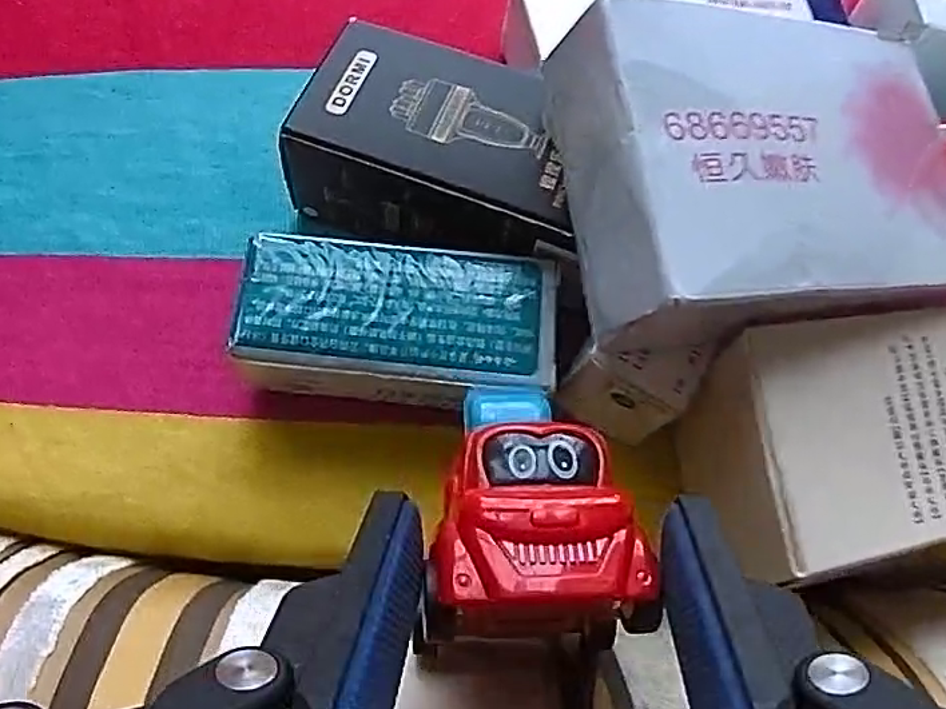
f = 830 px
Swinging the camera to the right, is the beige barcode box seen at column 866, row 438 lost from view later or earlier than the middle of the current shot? Later
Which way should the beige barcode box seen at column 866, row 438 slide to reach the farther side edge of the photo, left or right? Left
